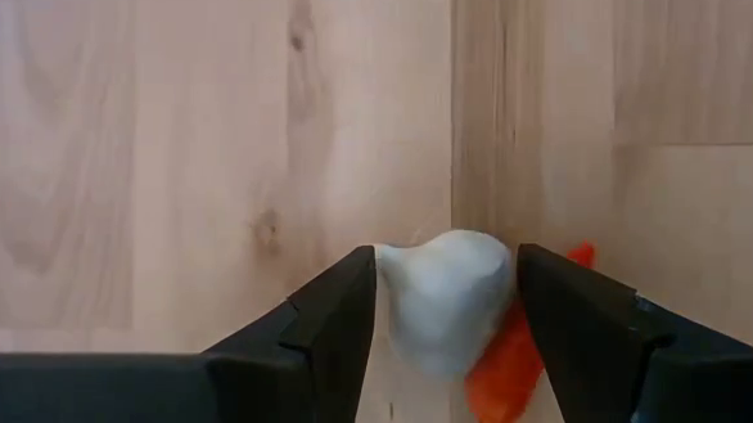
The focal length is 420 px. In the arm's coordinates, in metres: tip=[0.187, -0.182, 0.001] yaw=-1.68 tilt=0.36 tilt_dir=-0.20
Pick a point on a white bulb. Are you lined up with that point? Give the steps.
White bulb: at (443, 301)
Spot straight below the gripper: (444, 268)
Offset right in the picture ≈ 0.000 m
Offset up in the picture ≈ -0.008 m
Picture right, in the arm's axes = (cos(yaw), sin(yaw)) = (cos(-1.68), sin(-1.68)) = (-0.109, -0.994)
Picture up, in the arm's axes = (-sin(yaw), cos(yaw)) = (0.994, -0.109)
Move = offset right × picture right + offset up × picture up = 0.000 × (-0.109, -0.994) + (-0.008) × (0.994, -0.109) = (-0.008, 0.001) m
New position = tip + move = (0.187, -0.182) + (-0.008, 0.001) = (0.179, -0.181) m
Length of the move = √((-0.008)² + 0.001²) = 0.008 m
Lined up (within 0.02 m)? 0.008 < 0.02, so yes
